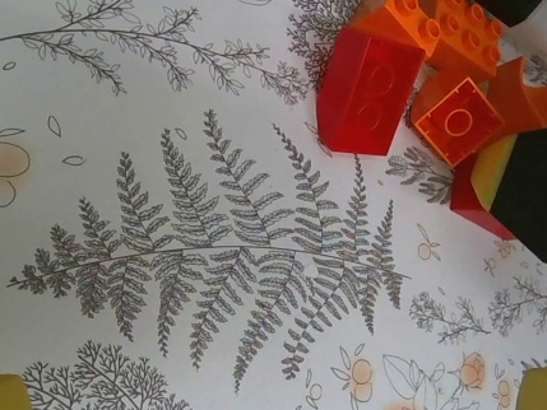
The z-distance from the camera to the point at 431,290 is 23.7 centimetres.
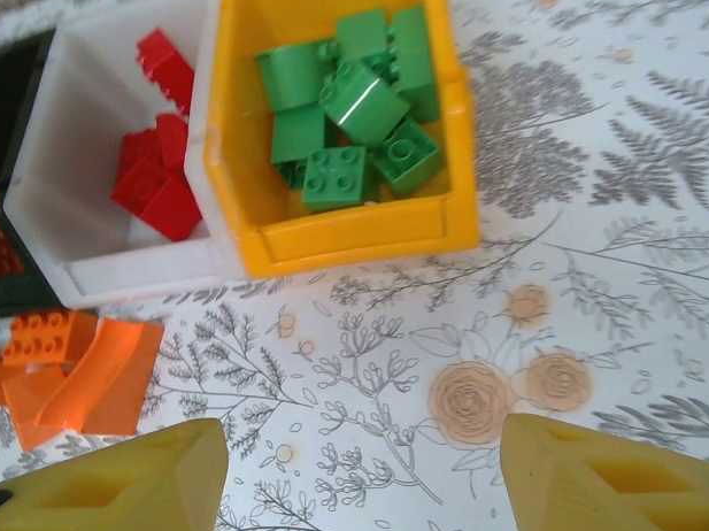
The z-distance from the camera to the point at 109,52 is 29.9 centimetres.
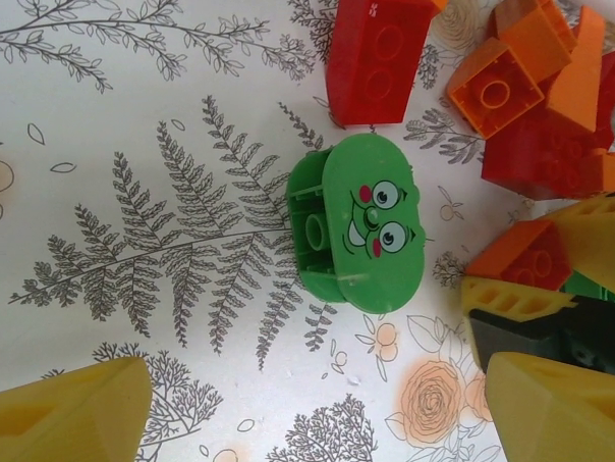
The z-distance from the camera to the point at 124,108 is 13.3 centimetres.
